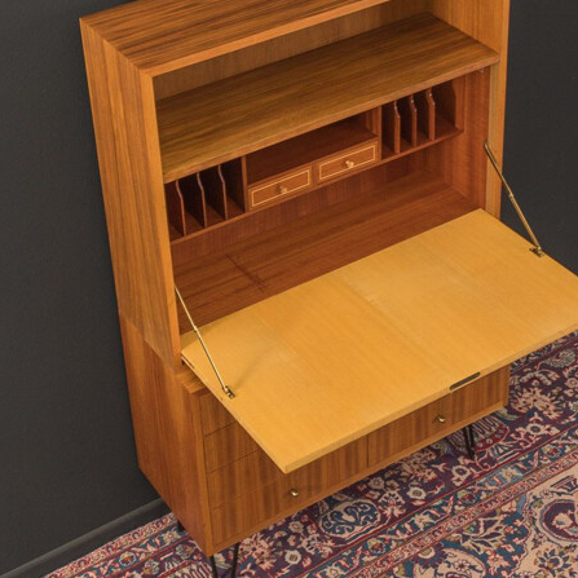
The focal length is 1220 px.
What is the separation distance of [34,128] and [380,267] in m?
1.00

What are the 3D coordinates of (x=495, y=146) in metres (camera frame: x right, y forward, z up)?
(0.58, 3.42, 0.40)

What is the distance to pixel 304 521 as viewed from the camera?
382 cm

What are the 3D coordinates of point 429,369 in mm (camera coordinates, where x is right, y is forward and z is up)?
(349, 3008, -198)

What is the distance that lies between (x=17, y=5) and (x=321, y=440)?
121cm

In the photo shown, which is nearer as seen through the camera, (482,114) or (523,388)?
(482,114)

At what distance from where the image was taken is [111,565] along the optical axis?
3.73 metres

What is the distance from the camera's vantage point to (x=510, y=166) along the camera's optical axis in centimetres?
396

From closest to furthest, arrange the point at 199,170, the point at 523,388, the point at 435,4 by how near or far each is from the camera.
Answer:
the point at 199,170
the point at 435,4
the point at 523,388

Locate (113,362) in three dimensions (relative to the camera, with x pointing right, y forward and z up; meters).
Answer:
(-0.50, 3.49, -0.21)

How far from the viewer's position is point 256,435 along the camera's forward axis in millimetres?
2847

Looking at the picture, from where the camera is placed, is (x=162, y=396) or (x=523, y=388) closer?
(x=162, y=396)

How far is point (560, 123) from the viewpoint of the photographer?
401 centimetres

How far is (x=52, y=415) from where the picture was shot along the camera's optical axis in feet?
11.3

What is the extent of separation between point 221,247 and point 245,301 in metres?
0.25

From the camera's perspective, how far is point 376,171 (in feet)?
12.0

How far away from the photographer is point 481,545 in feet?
12.2

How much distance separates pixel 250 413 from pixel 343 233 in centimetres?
78

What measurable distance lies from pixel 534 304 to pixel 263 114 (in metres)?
0.87

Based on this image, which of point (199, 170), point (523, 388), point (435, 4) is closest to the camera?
point (199, 170)

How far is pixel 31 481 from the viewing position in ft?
11.6

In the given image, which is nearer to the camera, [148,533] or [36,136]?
[36,136]

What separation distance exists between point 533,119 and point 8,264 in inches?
70.0
